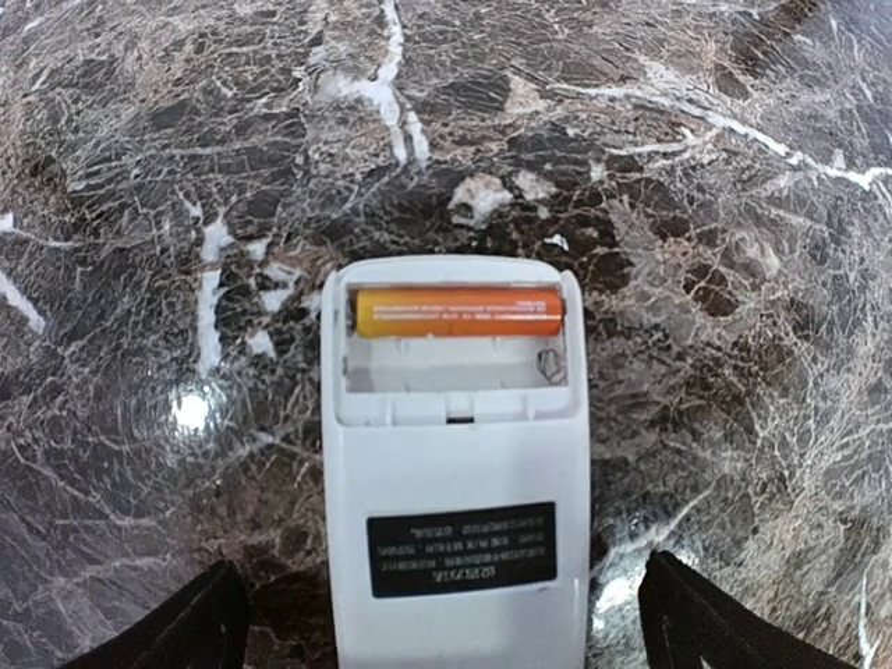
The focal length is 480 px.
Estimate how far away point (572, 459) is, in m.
0.090
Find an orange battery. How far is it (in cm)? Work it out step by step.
Location: (388, 312)
Edges: (355, 313), (562, 311)
Size in the image = √((562 − 355)² + (313 − 311)²) = 207 px
Actual size ≈ 4.1 cm
Depth = focal length × actual size / size in the image = 480 × 4.1 / 207 = 9.5 cm
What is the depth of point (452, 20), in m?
0.125
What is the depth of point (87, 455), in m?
0.097
